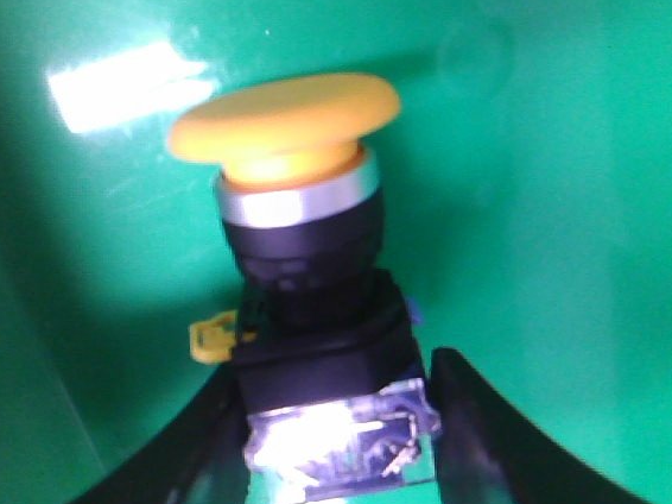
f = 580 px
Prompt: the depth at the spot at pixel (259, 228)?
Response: about 9.9 centimeters

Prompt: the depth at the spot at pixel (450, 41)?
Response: about 12.5 centimeters

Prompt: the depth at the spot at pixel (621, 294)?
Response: about 15.1 centimeters

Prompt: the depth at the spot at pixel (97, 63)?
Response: about 11.9 centimeters

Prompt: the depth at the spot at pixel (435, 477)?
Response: about 11.6 centimeters

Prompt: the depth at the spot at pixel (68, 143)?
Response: about 12.3 centimeters

